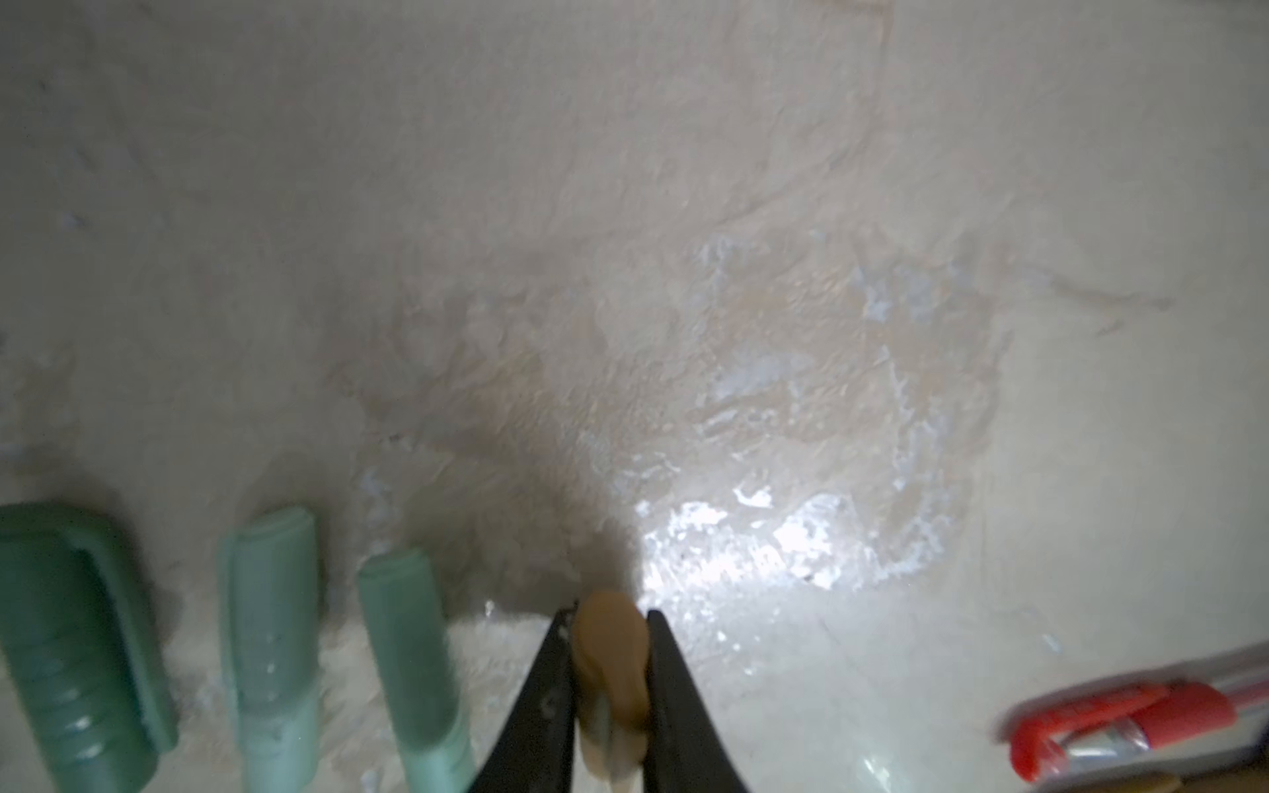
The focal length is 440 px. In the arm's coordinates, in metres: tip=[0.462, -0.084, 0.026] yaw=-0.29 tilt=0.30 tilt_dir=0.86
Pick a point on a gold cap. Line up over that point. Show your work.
Gold cap: at (609, 676)
Where the gripper would land: (605, 639)
Error right in the image ≈ -0.002 m
Error up in the image ≈ 0.012 m, ignoring height (the point only appears below the landing spot because of the viewpoint)
Image right, in the arm's axes = (cos(yaw), sin(yaw)) = (cos(-0.29), sin(-0.29)) = (0.958, -0.286)
Image up, in the arm's axes = (-sin(yaw), cos(yaw)) = (0.286, 0.958)
Move = error right × image right + error up × image up = -0.002 × (0.958, -0.286) + 0.012 × (0.286, 0.958) = (0.002, 0.012) m
Target = tip + move = (0.462, -0.084) + (0.002, 0.012) = (0.464, -0.072) m
Distance to move = √(0.002² + 0.012²) = 0.012 m
Already lined up (within 0.02 m)? 0.012 < 0.02, so yes
